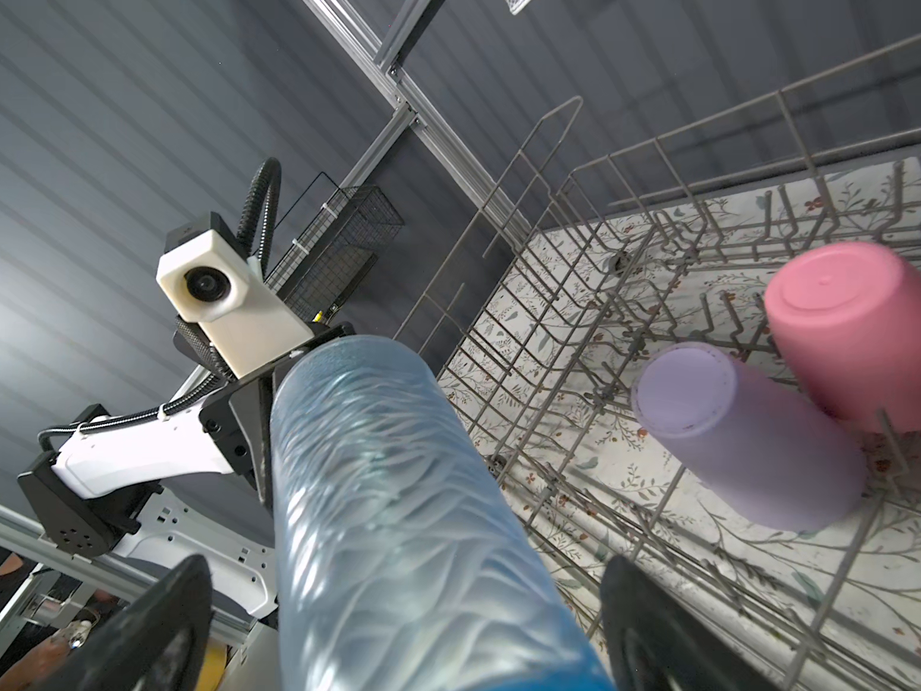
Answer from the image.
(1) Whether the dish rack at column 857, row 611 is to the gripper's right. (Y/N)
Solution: Y
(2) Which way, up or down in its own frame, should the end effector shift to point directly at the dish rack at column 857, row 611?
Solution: down
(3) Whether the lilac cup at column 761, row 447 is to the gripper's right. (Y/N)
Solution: Y
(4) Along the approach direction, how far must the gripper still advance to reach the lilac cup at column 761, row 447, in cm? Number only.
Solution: 11.2
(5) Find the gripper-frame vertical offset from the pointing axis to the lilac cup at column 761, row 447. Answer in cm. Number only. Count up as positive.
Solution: -5.9
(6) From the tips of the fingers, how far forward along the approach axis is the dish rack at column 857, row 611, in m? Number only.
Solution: 0.090
